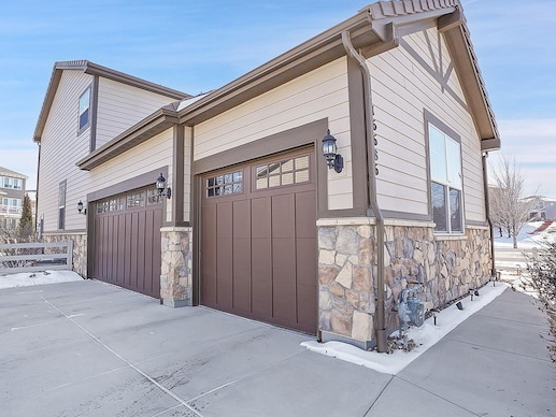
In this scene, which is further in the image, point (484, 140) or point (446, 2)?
point (484, 140)

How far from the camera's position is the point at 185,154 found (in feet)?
19.8

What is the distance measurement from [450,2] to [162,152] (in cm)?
589

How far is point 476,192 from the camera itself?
817 centimetres

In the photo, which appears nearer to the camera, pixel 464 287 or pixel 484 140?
pixel 464 287

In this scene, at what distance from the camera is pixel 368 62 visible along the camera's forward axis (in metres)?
4.07

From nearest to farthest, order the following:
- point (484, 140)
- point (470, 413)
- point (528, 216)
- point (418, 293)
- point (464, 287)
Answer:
1. point (470, 413)
2. point (418, 293)
3. point (464, 287)
4. point (484, 140)
5. point (528, 216)

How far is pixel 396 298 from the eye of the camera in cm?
392

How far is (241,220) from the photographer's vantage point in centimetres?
514

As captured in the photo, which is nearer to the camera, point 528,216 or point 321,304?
point 321,304

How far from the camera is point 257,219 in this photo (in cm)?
487

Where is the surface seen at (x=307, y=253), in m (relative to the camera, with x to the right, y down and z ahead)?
(0.37, 0.59, 4.19)

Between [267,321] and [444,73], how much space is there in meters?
6.12

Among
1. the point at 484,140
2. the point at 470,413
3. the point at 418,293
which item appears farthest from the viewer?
the point at 484,140

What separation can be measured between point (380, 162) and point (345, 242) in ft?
3.70

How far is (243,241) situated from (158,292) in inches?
106

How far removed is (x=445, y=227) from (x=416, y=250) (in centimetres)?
194

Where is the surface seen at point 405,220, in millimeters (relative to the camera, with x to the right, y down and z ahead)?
(1727, 173, 4429)

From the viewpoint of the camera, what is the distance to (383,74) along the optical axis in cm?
442

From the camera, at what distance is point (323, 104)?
4027 millimetres

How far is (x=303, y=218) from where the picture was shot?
4.25 m

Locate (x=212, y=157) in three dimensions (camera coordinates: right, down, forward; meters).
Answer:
(-1.20, -0.92, 5.61)

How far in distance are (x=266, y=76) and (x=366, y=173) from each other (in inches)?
79.1
